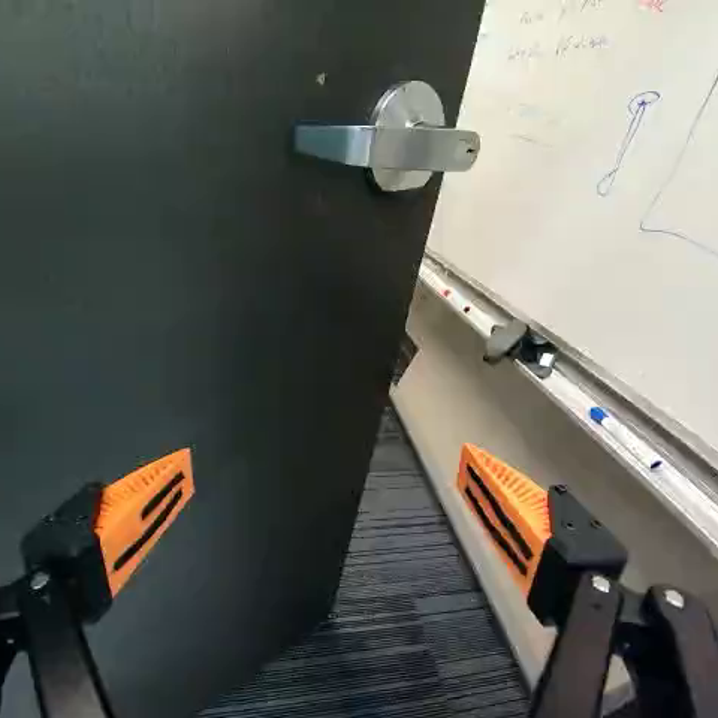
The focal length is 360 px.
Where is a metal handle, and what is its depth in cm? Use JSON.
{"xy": [409, 145], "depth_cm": 23.7}
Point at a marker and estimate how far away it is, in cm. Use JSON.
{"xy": [634, 445], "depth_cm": 51.1}
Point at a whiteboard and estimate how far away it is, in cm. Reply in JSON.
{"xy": [614, 213], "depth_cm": 56.8}
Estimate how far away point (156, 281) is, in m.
0.249
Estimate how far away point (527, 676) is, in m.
0.802
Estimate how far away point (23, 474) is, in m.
0.264
